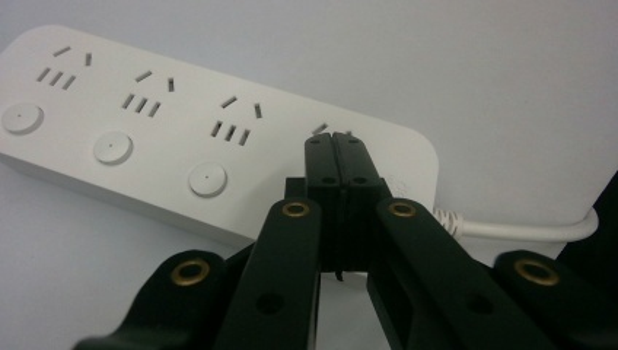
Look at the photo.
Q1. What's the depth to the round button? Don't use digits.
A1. thirteen centimetres

